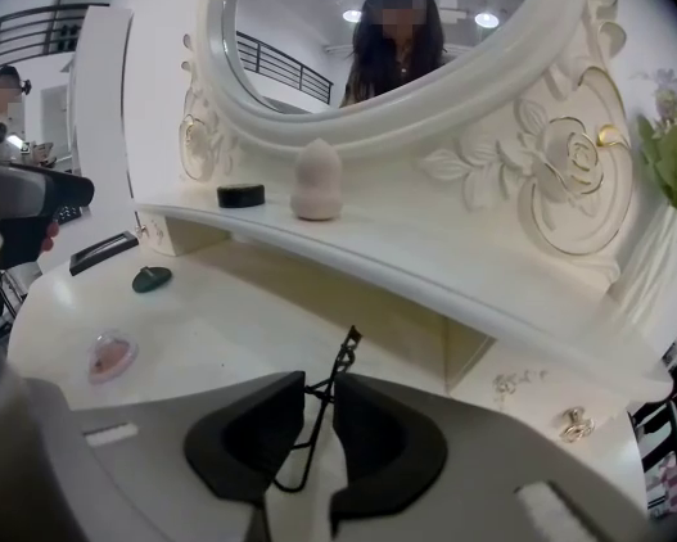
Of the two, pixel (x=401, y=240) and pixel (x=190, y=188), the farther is pixel (x=190, y=188).
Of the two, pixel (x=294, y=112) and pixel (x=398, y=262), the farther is pixel (x=294, y=112).
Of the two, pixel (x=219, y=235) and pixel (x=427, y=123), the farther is pixel (x=219, y=235).
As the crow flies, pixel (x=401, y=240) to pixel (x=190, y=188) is 41.3 cm.
